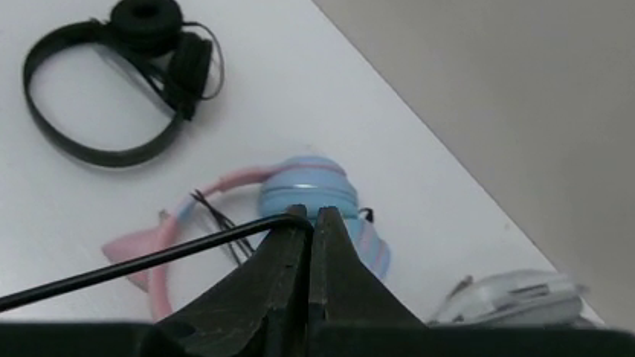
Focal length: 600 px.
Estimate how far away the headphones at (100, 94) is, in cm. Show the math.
True size ≈ 16.4 cm
Edge pixels: (37, 124), (213, 43)
Apparent size = sqrt((213 - 37)^2 + (124 - 43)^2) = 194 px
Distance from the camera = focal length * true size / apparent size = 600 * 16.4 / 194 = 50.7 cm
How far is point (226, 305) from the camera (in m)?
0.084
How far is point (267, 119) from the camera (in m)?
0.611
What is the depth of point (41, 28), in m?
0.562
